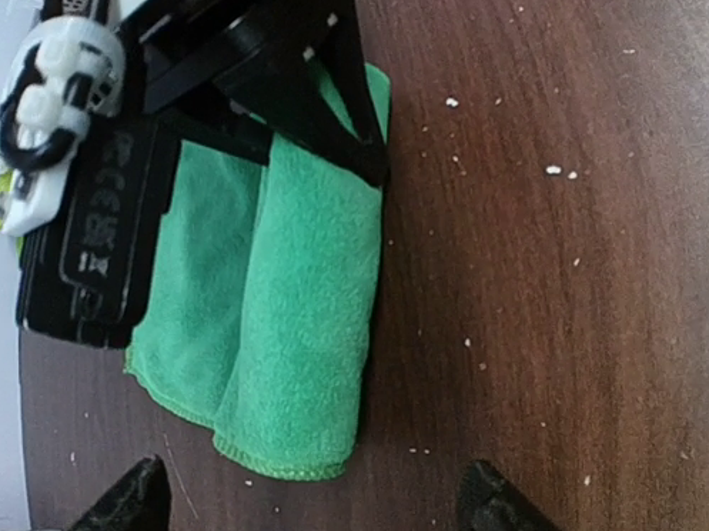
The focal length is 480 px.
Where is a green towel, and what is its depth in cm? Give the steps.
Pixel: (248, 346)
Opposite edges: (226, 454), (306, 153)
Size in pixels = √((306 - 226)² + (454 - 153)²) = 311 px
True size ≈ 10.4 cm
Depth = focal length × true size / size in pixels = 480 × 10.4 / 311 = 16.1 cm
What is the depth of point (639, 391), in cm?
11.5
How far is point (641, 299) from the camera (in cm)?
12.0
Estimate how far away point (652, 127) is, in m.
0.124
